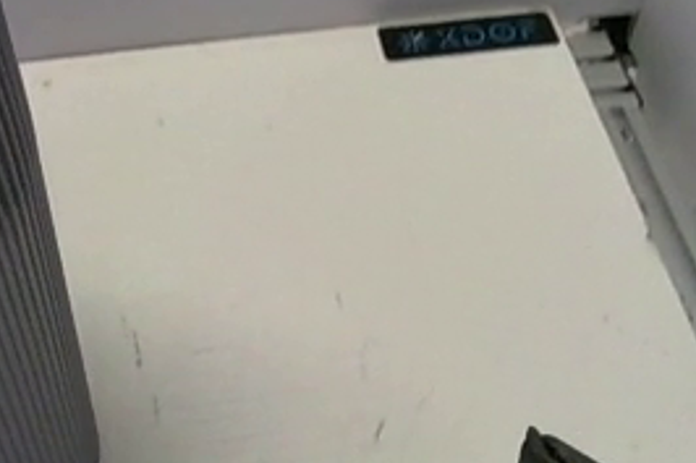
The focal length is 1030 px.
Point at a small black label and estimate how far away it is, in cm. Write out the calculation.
Location: (435, 40)
Opposite edges: (384, 44), (553, 27)
Span in pixels = sqrt((553 - 384)^2 + (44 - 27)^2) = 170 px
Physical span: about 10.8 cm
Depth = focal length * physical span / span in pixels = 1030 * 10.8 / 170 = 65.4 cm
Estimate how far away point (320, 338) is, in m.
0.516
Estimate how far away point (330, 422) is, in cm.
48.8
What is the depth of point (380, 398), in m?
0.495
